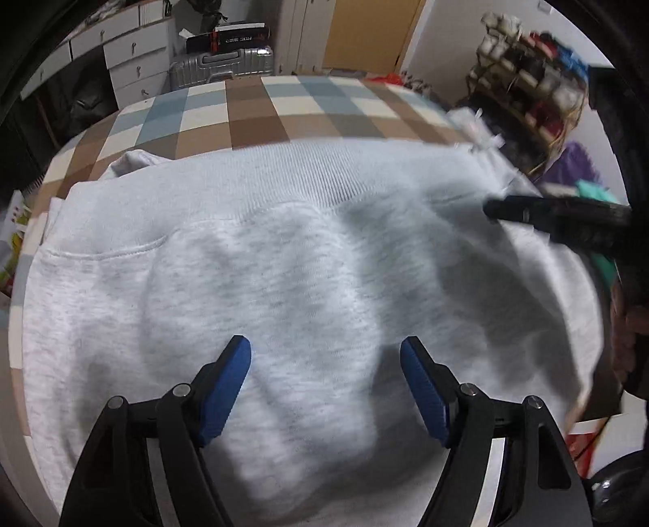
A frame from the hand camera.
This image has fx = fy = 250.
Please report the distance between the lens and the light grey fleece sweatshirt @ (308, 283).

Approximately 138 millimeters.

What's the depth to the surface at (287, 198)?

Approximately 167 millimeters.

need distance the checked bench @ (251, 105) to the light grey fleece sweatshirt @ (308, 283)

Approximately 310 millimeters.

